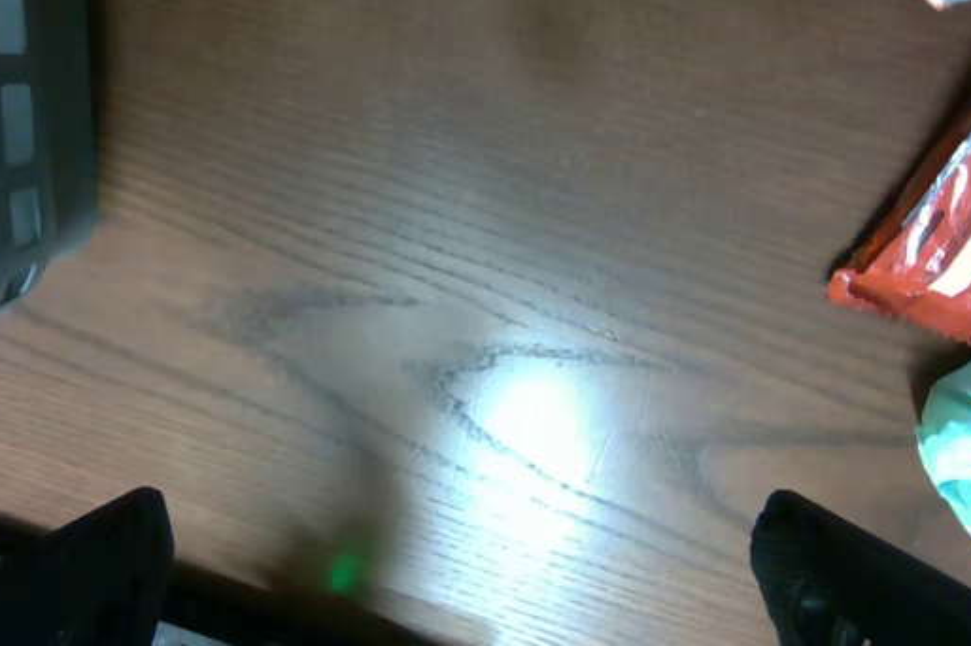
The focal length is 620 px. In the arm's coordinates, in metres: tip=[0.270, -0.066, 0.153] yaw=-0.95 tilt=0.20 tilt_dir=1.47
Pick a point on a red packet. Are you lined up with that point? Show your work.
Red packet: pixel (926, 274)
Going straight down, the gripper lands at: (516, 262)
Offset right in the image ~ 0.140 m
Offset up in the image ~ 0.009 m
Image right, in the arm's axes = (cos(yaw), sin(yaw)) = (cos(-0.95), sin(-0.95)) = (0.582, -0.813)
Image up, in the arm's axes = (-sin(yaw), cos(yaw)) = (0.813, 0.582)
Move = offset right * image right + offset up * image up = 0.140 * (0.582, -0.813) + 0.009 * (0.813, 0.582) = (0.089, -0.109) m
Goal = tip + move = (0.270, -0.066) + (0.089, -0.109) = (0.359, -0.175) m
Distance to move = sqrt(0.089**2 + (-0.109)**2) = 0.141 m
Lined up (within 0.02 m)? 0.141 >= 0.02, so no
